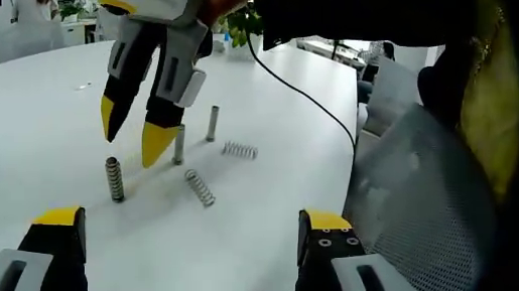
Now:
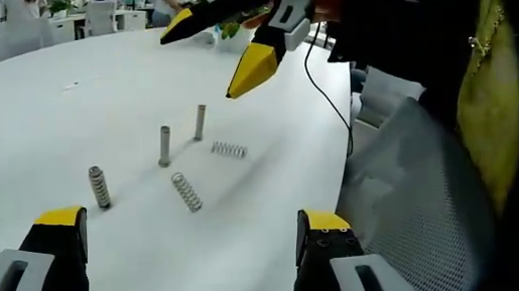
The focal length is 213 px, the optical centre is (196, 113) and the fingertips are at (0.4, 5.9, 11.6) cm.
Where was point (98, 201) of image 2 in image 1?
[111, 194]
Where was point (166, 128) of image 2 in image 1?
[182, 125]
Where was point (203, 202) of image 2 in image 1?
[216, 198]
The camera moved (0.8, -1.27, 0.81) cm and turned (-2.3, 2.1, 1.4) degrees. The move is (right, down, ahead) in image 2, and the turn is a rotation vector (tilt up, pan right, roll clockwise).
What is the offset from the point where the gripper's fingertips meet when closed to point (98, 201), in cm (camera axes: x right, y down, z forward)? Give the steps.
Match in image 1: (111, 194)
Lens distortion: too large to triangulate
Depth by eye ≈ 19.8 cm
Right of the camera ≈ -10.6 cm
Down from the camera ≈ 9.6 cm
From the fingertips = (right, down, depth) − fingertips = (-10.6, 9.6, 19.8) − (0.4, 5.9, 11.6) = (-11.0, 3.7, 8.2) cm
Between the fingers? no
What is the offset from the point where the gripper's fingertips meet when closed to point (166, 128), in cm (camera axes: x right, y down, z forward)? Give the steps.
Match in image 1: (182, 125)
Lens distortion: small
Corrected for the turn = (182, 125) rotated by (2.3, -2.1, -1.4) degrees = (174, 117)
Parallax in y = 117 − 128 = -11 px
Pixels from centre = 117 − 113 = 4 px
Depth = (focal length × move down − pixels from centre × move ahead) ÷ parallax = (213 × (-1.27) − 4 × 0.81) ÷ (-11) = (-270.51 − 3.24) ÷ (-11) = -273.75 ÷ (-11) = 24.9 cm
Right of the camera = (x − centre x) × depth ÷ focal length = (166 − 196) × 24.9 ÷ 213 = -3.5 cm
Down from the camera = (y − centre y) × depth ÷ focal length = (128 − 113) × 24.9 ÷ 213 = 1.8 cm
From the fingertips = (right, down, depth) − fingertips = (-3.5, 1.8, 24.9) − (0.4, 5.9, 11.6) = (-3.9, -4.1, 13.3) cm
Between the fingers? no
